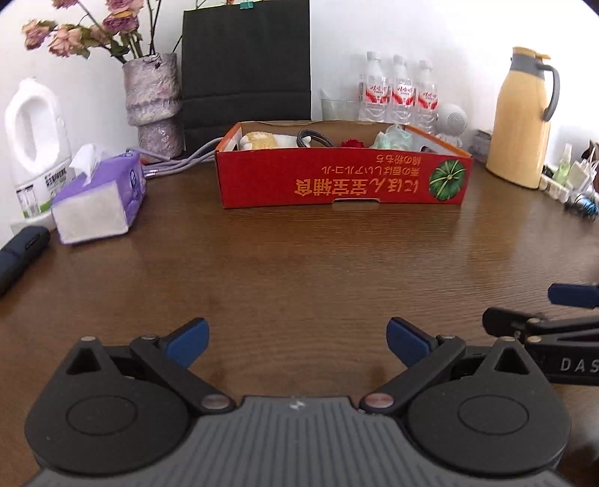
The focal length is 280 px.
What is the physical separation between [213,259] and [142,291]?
0.070m

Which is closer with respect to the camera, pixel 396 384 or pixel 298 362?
pixel 396 384

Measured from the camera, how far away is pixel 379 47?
49.3 centimetres

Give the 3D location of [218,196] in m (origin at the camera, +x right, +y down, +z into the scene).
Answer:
(-0.106, -0.073, 0.356)

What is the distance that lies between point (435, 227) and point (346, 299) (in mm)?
161

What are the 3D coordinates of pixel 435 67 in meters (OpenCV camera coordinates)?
(0.330, -0.444, 0.510)

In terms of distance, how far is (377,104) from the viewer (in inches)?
20.74

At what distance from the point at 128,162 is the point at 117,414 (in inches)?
13.50

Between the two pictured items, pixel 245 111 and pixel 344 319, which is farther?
pixel 245 111

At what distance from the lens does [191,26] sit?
379 mm

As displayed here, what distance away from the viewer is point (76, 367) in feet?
0.210

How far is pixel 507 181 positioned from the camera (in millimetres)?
463

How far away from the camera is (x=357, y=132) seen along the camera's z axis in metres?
0.486

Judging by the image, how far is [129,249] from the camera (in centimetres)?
25.7

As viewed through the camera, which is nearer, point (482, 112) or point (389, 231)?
point (389, 231)

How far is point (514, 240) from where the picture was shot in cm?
26.7

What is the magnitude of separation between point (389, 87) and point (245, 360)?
598mm

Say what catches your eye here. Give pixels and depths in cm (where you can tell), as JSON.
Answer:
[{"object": "red cardboard box", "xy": [337, 180], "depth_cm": 31.1}, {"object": "purple tissue pack", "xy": [97, 199], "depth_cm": 24.5}, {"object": "black paper bag", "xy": [245, 64], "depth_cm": 43.2}, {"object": "yellow thermos", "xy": [522, 120], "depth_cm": 38.6}, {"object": "black cable coil", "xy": [313, 137]}, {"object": "pale green packet", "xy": [393, 137], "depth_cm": 45.6}]
